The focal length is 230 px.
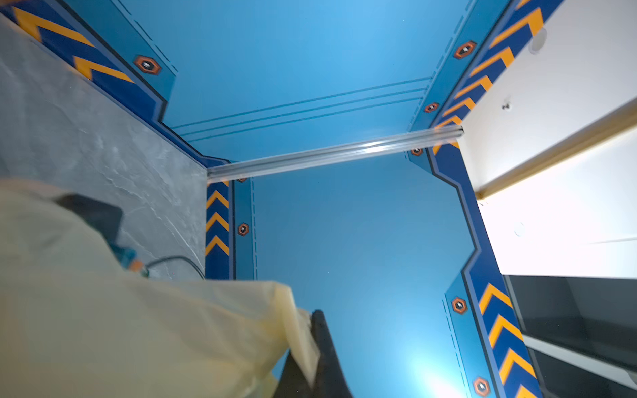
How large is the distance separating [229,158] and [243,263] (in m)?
0.36

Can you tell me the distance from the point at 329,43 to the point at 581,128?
1861 mm

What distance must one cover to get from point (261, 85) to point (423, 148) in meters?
0.61

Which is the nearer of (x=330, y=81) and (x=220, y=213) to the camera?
(x=330, y=81)

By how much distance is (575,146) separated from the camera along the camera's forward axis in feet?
4.81

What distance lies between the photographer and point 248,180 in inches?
34.66

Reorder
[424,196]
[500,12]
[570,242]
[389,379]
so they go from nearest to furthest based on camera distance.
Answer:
[500,12], [389,379], [424,196], [570,242]

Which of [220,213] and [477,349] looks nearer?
[477,349]

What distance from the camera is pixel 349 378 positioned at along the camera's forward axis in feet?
2.25

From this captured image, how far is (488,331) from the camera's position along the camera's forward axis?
2.254ft

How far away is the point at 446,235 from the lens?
0.77 m

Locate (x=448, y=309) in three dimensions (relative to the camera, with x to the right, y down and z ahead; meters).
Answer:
(0.396, 0.316, 0.711)

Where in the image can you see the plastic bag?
[136,329]

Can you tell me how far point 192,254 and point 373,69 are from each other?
691 millimetres

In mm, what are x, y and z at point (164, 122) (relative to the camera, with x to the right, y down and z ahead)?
(-419, -196, 599)

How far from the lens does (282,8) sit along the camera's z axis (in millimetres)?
383

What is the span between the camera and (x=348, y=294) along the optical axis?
74.5 centimetres

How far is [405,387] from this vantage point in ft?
2.20
